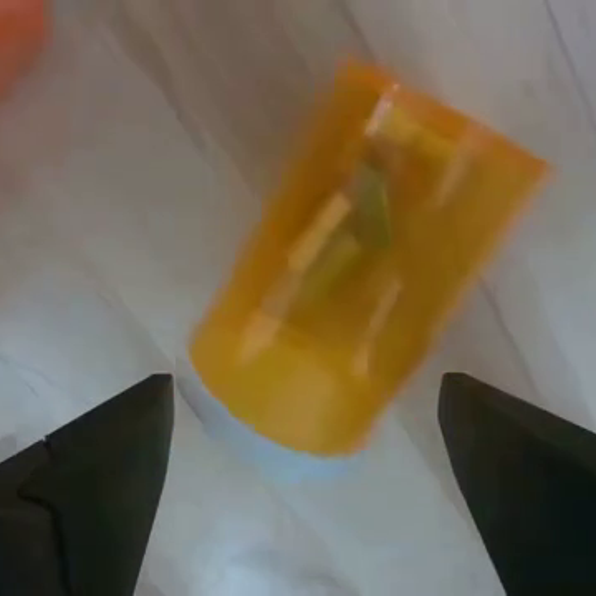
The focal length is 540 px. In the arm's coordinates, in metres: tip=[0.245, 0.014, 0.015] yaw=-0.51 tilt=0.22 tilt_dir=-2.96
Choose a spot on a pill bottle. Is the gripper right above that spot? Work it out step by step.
Pill bottle: pixel (363, 249)
Going straight down, the gripper lands at: (316, 342)
Offset right in the picture ≈ 0.009 m
Offset up in the picture ≈ 0.023 m
Picture right, in the arm's axes = (cos(yaw), sin(yaw)) = (cos(-0.51), sin(-0.51)) = (0.873, -0.488)
Picture up, in the arm's axes = (-sin(yaw), cos(yaw)) = (0.488, 0.873)
Move = offset right * picture right + offset up * picture up = 0.009 * (0.873, -0.488) + 0.023 * (0.488, 0.873) = (0.019, 0.016) m
Goal = tip + move = (0.245, 0.014) + (0.019, 0.016) = (0.264, 0.030) m
Length of the move = sqrt(0.019^2 + 0.016^2) = 0.025 m
Lined up (within 0.02 m)? 0.025 >= 0.02, so no
